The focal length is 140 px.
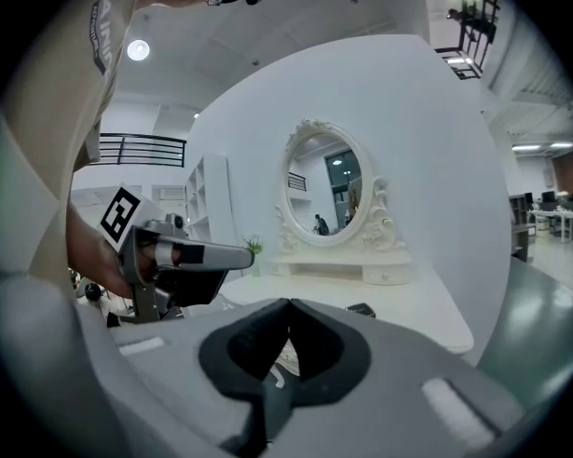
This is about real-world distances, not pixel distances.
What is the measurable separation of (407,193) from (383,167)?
0.154m

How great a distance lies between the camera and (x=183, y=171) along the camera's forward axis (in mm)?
2847

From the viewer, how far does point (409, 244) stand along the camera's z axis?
479mm

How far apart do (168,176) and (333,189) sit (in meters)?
3.687

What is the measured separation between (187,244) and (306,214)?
0.741 meters

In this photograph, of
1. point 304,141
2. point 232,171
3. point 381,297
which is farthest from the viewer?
point 232,171

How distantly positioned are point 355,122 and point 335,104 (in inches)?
6.80

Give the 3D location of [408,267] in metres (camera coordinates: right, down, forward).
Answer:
(0.427, 0.137, 0.390)

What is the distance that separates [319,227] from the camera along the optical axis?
30.71 inches

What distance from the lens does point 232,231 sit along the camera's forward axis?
138.7 centimetres

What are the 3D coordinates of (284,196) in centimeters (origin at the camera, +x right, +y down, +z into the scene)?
(-1.2, -20.3, 87.3)

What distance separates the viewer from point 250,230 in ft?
3.977

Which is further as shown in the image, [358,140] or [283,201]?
[283,201]

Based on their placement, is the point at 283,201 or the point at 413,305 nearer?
the point at 413,305

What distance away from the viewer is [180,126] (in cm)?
286.3

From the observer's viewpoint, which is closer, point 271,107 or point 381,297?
point 381,297

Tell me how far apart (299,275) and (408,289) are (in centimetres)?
51.7

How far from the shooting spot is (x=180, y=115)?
111.67 inches

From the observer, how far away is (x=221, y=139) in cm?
150.6

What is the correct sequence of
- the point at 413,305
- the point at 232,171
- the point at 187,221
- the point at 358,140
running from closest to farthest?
the point at 413,305, the point at 358,140, the point at 232,171, the point at 187,221

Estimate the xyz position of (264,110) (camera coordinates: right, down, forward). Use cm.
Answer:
(-19.5, -99.9, 97.1)

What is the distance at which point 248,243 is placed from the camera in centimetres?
83.8

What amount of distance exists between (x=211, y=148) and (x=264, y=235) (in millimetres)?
1642
